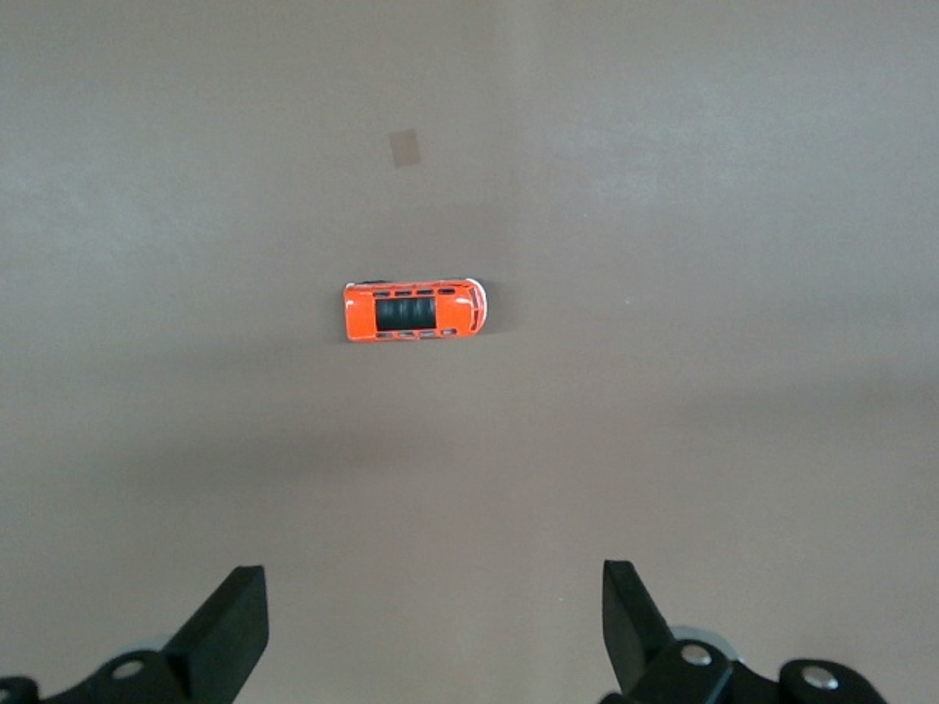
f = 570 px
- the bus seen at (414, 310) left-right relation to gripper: Left.
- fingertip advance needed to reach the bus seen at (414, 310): 32.2 centimeters.
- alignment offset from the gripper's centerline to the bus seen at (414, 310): 4.0 centimeters to the left; 7.5 centimeters up.
